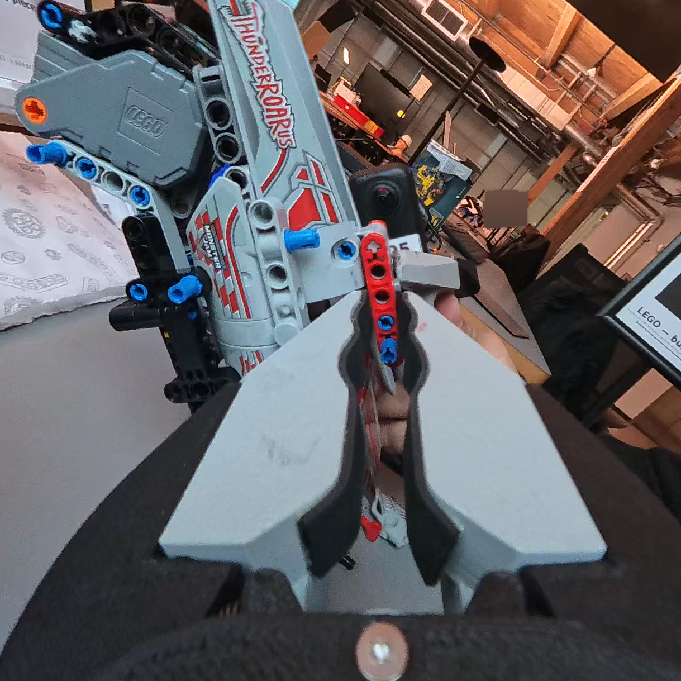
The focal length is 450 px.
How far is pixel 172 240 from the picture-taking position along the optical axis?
14.3cm

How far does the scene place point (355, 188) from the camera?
291 mm

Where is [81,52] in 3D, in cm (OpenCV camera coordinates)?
(-6.9, -7.9, 13.1)

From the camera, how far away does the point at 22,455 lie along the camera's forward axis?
19.1cm

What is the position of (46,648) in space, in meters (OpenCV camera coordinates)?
(-0.034, 0.037, 0.058)

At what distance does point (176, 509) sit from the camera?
73 millimetres

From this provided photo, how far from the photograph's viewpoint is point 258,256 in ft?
0.43

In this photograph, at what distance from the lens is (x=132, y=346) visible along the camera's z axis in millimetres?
276

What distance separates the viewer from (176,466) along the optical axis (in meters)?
0.08

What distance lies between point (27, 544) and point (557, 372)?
1.21 metres

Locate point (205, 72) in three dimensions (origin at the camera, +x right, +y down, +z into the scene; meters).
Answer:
(-0.035, -0.073, 0.126)

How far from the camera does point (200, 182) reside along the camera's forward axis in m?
0.14

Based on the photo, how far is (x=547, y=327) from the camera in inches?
47.61
